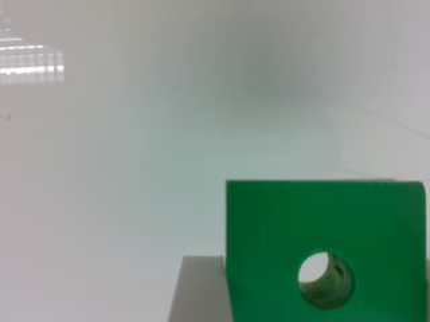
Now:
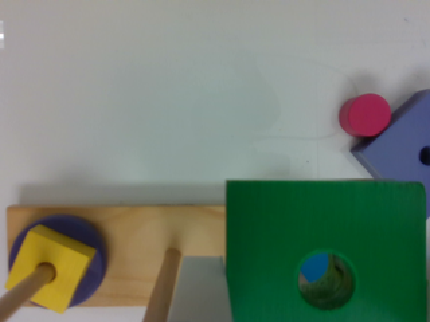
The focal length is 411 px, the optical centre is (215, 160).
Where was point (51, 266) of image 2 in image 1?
out of view
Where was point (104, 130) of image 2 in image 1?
out of view
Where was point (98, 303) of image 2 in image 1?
out of view
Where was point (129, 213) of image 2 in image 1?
out of view
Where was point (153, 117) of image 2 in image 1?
out of view
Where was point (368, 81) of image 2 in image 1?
out of view
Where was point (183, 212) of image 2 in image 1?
out of view
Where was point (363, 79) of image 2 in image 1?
out of view
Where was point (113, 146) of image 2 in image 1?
out of view
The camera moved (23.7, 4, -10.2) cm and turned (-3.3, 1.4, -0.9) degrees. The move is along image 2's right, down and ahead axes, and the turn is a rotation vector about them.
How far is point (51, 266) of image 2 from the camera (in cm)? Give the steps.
Match in image 1: out of view, so can't triangulate
Depth: about 30.9 cm
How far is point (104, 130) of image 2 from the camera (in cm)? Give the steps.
Match in image 1: out of view, so can't triangulate
Depth: about 36.5 cm
